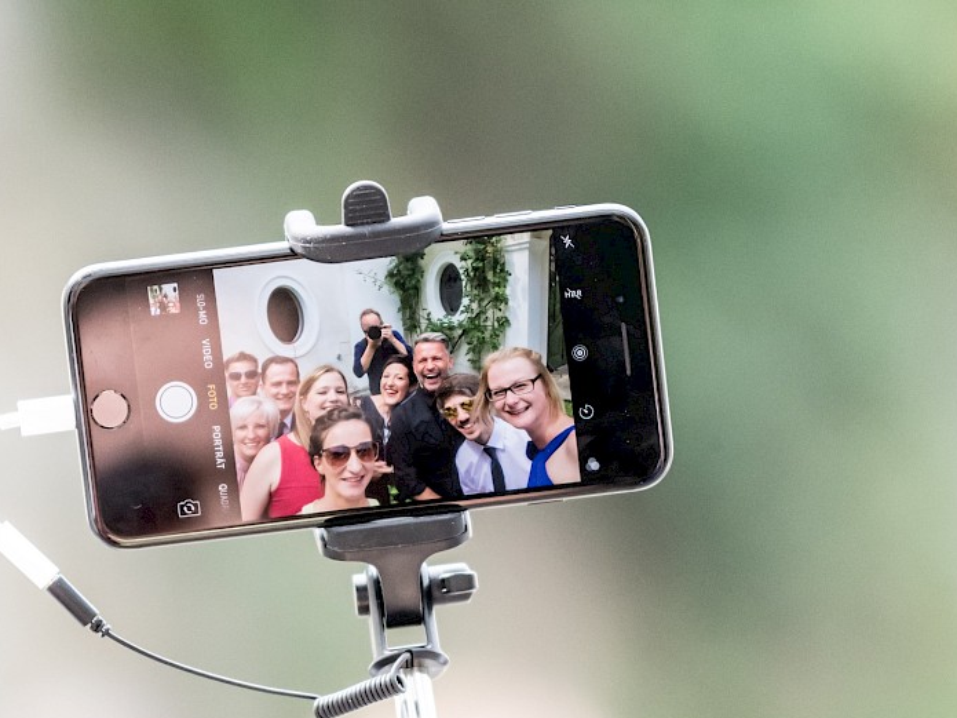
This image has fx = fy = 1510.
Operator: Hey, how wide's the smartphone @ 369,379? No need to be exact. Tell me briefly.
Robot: Measured across, the smartphone @ 369,379 comes to 0.07 metres.
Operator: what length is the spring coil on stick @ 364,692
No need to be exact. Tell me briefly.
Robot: At full length, the spring coil on stick @ 364,692 measures close to 0.03 metres.
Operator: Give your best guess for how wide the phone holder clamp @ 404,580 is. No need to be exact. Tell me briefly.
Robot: The width of the phone holder clamp @ 404,580 is 0.04 metres.
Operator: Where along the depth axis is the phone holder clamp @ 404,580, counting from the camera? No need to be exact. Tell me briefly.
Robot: The distance between the lens and the phone holder clamp @ 404,580 is 0.40 metres.
